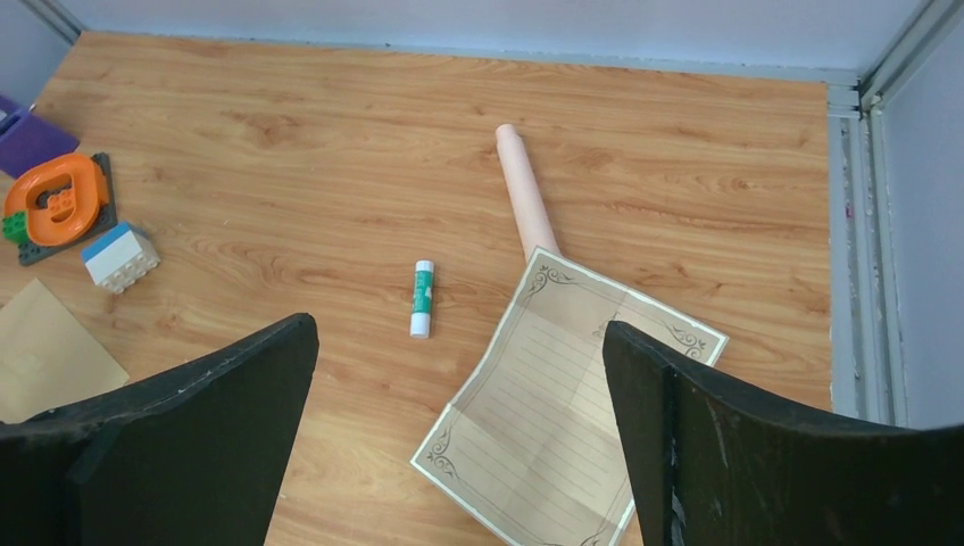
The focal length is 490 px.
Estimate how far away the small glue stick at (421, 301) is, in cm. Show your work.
Actual size ~ 8.3 cm
Endpoints: (419, 338), (424, 261)
Size in pixels = sqrt((424 - 419)**2 + (338 - 261)**2) = 77 px
Distance from the camera = focal length * actual size / size in pixels = 490 * 8.3 / 77 = 52.8 cm
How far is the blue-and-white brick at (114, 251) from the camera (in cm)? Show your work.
Actual size ~ 6.6 cm
Endpoints: (103, 236), (136, 279)
Size in pixels = sqrt((136 - 103)**2 + (279 - 236)**2) = 54 px
Distance from the camera = focal length * actual size / size in pixels = 490 * 6.6 / 54 = 59.9 cm
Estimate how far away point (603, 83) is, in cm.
60.5
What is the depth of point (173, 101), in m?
0.705
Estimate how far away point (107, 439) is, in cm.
6.6
